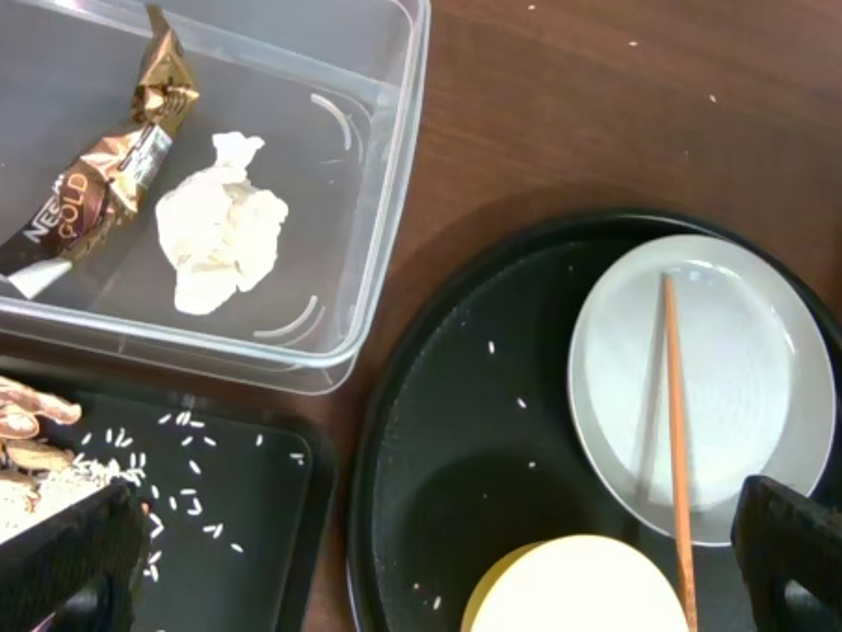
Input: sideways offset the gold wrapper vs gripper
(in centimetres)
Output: left: 16.9
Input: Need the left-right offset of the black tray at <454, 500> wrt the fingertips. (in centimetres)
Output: right: 0.5
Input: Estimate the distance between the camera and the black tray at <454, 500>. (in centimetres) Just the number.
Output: 33.4
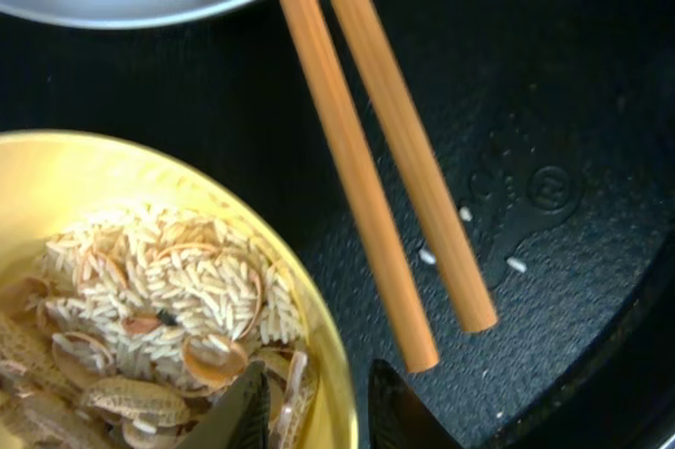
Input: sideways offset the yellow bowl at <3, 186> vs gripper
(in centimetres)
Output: left: 7.9
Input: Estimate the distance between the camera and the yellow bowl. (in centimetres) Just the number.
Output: 10.5
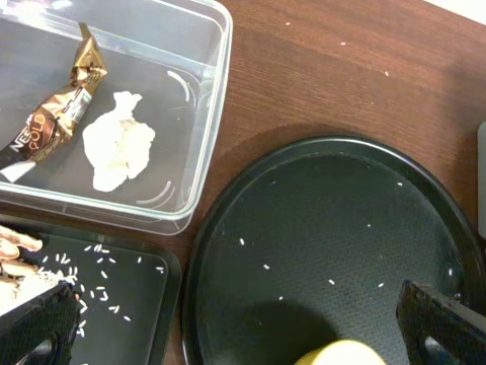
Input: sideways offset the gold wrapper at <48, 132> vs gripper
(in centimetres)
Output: left: 17.1
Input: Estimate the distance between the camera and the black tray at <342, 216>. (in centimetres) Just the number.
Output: 37.9
